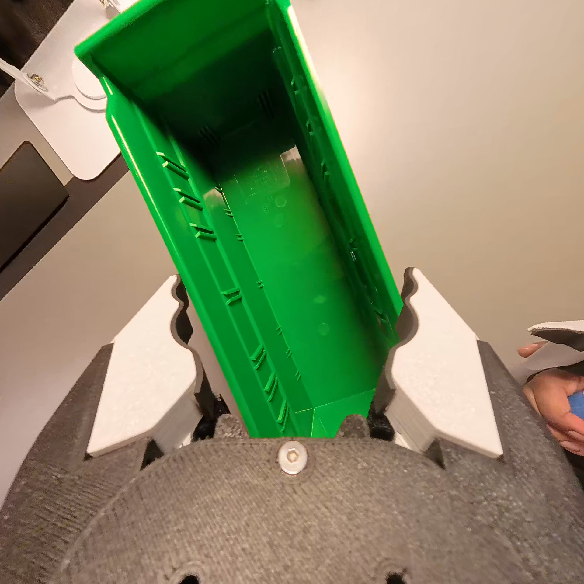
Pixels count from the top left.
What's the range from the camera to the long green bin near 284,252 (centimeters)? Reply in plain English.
Roughly 22cm from the viewpoint.
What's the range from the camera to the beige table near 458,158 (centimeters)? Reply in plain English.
Roughly 27cm from the viewpoint.
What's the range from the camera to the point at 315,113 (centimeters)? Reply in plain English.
Roughly 12cm from the viewpoint.
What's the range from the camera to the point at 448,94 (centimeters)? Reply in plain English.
Roughly 26cm from the viewpoint.
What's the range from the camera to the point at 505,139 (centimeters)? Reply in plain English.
Roughly 26cm from the viewpoint.
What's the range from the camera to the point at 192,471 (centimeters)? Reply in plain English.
Roughly 5cm from the viewpoint.
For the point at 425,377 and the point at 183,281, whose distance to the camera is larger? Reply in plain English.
The point at 183,281, it's more distant.
